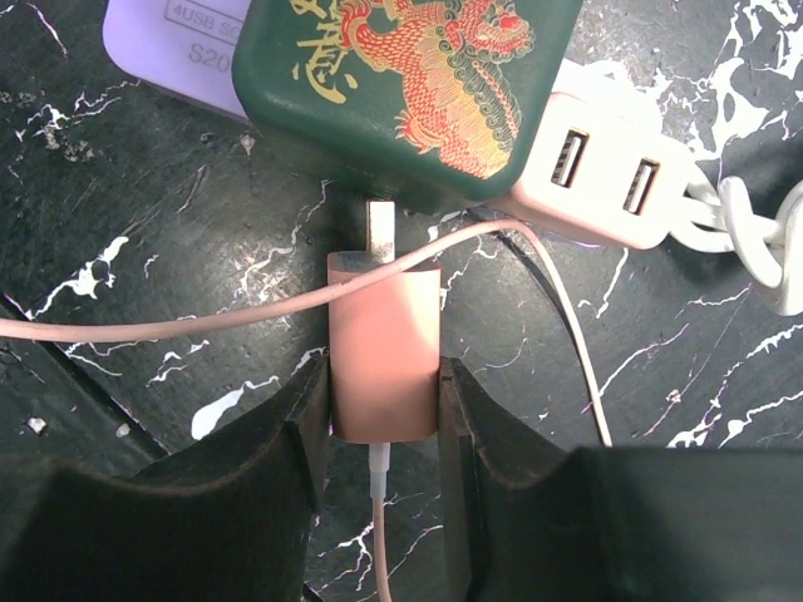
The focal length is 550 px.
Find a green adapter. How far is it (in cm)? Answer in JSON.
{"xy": [392, 88], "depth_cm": 9.5}
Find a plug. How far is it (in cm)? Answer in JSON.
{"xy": [599, 187], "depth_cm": 12.0}
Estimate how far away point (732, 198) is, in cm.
17.2
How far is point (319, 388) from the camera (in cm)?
12.7
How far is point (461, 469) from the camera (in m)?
0.094
